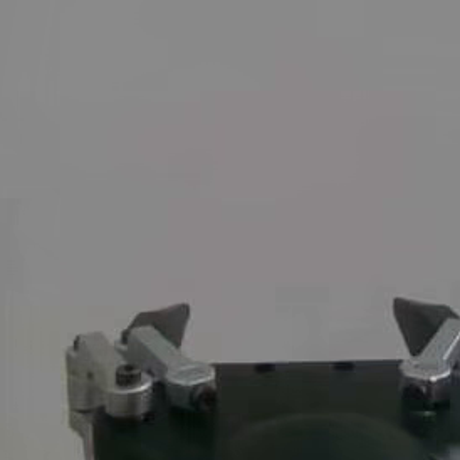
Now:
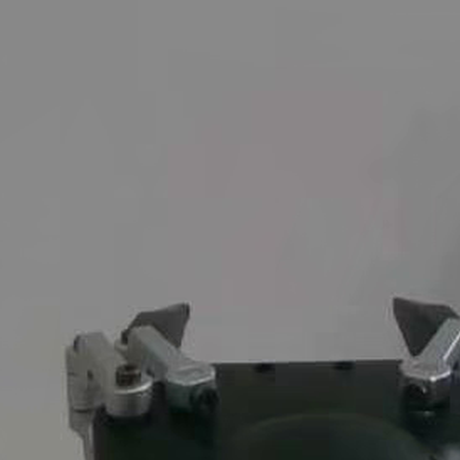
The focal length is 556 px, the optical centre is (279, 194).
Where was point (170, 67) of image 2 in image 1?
[250, 209]
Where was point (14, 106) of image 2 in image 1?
[96, 271]
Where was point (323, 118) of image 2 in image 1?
[422, 241]
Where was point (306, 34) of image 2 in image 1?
[392, 152]
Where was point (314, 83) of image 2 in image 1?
[407, 204]
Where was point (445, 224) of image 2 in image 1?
out of view
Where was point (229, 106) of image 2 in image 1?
[317, 242]
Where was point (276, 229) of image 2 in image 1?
hidden
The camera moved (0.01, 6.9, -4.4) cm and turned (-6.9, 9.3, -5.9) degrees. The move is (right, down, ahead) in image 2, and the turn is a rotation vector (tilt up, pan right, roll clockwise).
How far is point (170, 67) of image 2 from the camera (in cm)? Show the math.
Match in image 1: (250, 209)
Lens distortion: small
Without the rotation = (250, 209) rotated by (6.9, -9.3, 5.9) degrees = (160, 134)
Shift in y = 134 - 67 = 67 px
Pixels from centre = 134 - 194 = -60 px
Depth = (focal length * move down - pixels from centre * move ahead) / shift = (556 * 6.9 - (-60) * (-4.4)) / 67 = (3836.4 - 264) / 67 = 3572.4 / 67 = 53.3 cm
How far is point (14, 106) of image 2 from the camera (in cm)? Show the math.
Match in image 1: (96, 271)
Lens distortion: small
Without the rotation = (96, 271) rotated by (6.9, -9.3, 5.9) degrees = (-13, 181)
Shift in y = 181 - 106 = 75 px
Pixels from centre = 181 - 194 = -13 px
Depth = (focal length * move down - pixels from centre * move ahead) / shift = (556 * 6.9 - (-13) * (-4.4)) / 75 = (3836.4 - 57.2) / 75 = 3779.2 / 75 = 50.4 cm
